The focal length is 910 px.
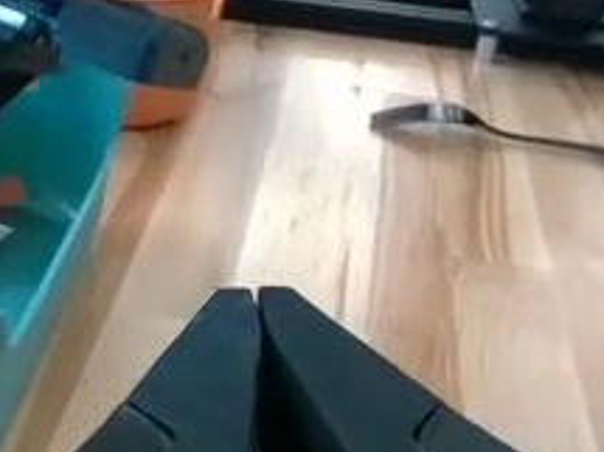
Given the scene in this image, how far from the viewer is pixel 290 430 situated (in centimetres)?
8.5

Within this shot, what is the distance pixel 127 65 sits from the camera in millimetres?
259

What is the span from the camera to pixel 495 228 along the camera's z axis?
441 millimetres

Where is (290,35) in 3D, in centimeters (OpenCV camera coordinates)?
(-0.9, -13.1, 62.2)

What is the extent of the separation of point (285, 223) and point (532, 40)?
0.905ft

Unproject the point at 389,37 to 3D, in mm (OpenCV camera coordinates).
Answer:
(58, -130, 634)

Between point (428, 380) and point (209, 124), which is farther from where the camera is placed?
point (209, 124)

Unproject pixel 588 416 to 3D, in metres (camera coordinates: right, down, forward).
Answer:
(0.099, 0.067, 0.340)

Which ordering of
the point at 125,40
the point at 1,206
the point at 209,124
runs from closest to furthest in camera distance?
the point at 125,40 → the point at 1,206 → the point at 209,124

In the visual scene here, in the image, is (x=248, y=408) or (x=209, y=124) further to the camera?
(x=209, y=124)

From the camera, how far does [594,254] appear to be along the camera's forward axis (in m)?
0.43

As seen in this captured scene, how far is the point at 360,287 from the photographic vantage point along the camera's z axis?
1.272 ft

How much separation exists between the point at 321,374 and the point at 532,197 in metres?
0.40

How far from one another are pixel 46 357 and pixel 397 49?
374mm

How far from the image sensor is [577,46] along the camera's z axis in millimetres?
612

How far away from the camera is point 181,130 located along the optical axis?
0.49 metres

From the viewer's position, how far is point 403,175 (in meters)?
0.47

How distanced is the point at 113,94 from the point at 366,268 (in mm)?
131

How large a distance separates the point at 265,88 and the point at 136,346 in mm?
244

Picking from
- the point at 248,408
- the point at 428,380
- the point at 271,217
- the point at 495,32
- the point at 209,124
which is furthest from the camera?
the point at 495,32

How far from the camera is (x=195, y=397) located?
0.08 metres

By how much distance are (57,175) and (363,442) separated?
1.120 feet
